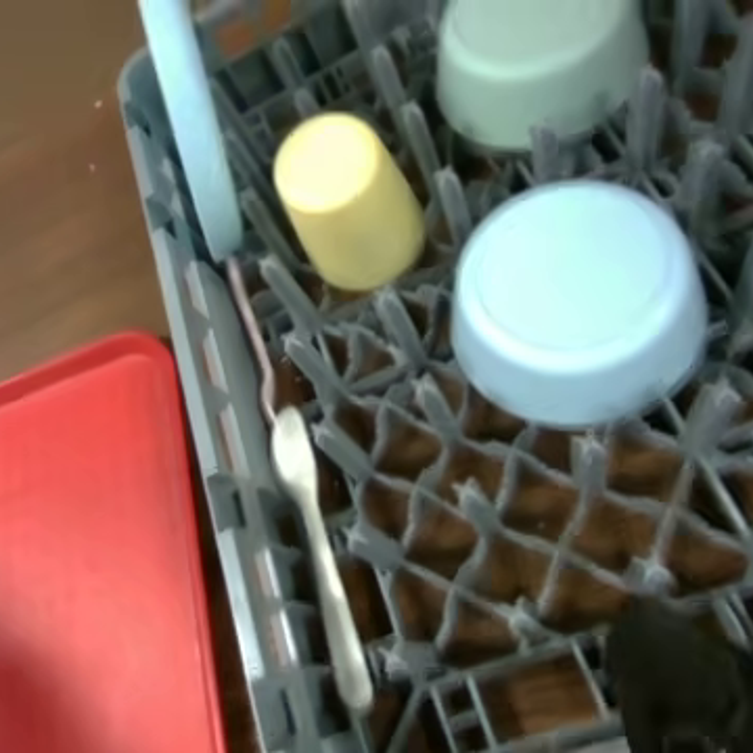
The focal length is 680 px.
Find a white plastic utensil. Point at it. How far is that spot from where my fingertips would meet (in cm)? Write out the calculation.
Where the fingertips would meet: pixel (283, 623), depth ≈ 9.5 cm
White plastic utensil: pixel (293, 450), depth ≈ 36.6 cm
Forward = object depth - fingertip depth = 36.6 - 9.5 = 27.1 cm
Right of the fingertips ≈ 0.5 cm
Down from the fingertips ≈ 0.6 cm
Straight-line distance = sqrt(forward^2 + right^2 + down^2) = sqrt(27.1^2 + 0.5^2 + 0.6^2) = 27.1 cm
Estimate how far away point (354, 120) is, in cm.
34.7
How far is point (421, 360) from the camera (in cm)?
39.0
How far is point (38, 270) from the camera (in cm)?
58.8
